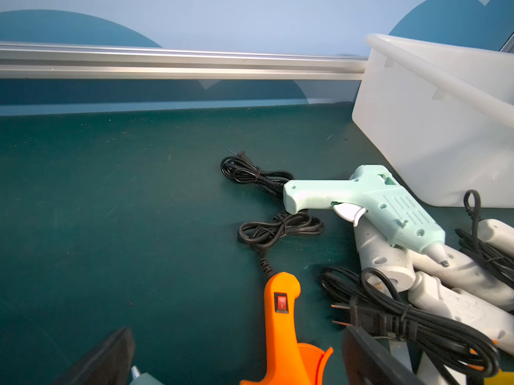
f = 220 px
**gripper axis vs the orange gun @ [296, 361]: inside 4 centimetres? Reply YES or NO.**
NO

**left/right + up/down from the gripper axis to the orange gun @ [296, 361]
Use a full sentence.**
Move the gripper 3.5 centimetres to the right and 5.6 centimetres down.

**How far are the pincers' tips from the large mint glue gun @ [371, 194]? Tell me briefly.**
Around 16.8 centimetres to the large mint glue gun @ [371, 194].

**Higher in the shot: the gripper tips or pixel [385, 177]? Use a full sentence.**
In the shot, pixel [385, 177] appears higher than the gripper tips.

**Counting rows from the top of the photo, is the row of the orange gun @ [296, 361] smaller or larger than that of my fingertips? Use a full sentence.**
The row number is larger for the orange gun @ [296, 361].

